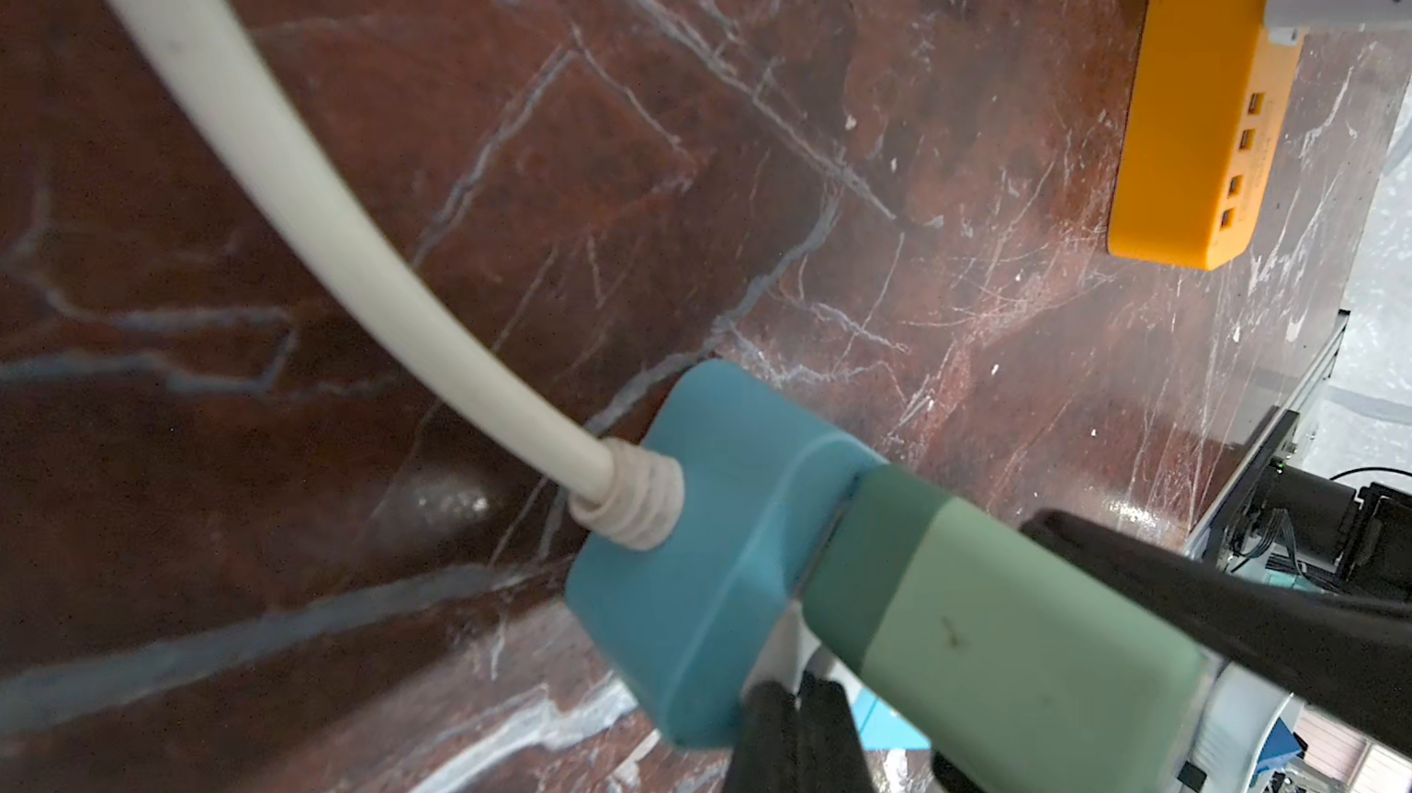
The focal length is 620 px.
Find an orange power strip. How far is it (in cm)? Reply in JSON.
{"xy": [1215, 75], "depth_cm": 17.5}
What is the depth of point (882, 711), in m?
0.123
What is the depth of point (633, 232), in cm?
9.3
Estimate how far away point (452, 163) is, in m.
0.075
